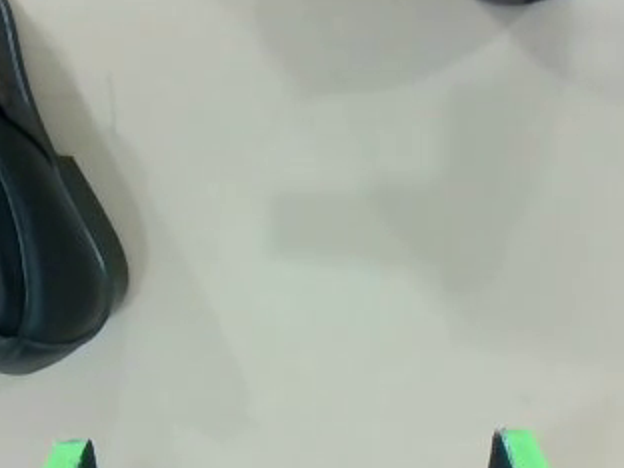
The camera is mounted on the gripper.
The range from the camera to the point at 529,361 is 30.8 centimeters.
The point at 621,439 sits 30.8 centimeters from the camera.
The camera depth at the point at 595,423 is 30.8 centimeters.
The 3D distance between the point at 357,27 and the point at 275,289 comes to 11.8 centimeters.
The range from the camera to the point at 275,289 is 31.6 centimeters.
Measured from the camera, the point at 433,169 is 30.0 centimeters away.
The camera depth at the point at 357,27 is 29.4 centimeters.
The point at 249,67 appears at a camera distance of 30.2 centimeters.
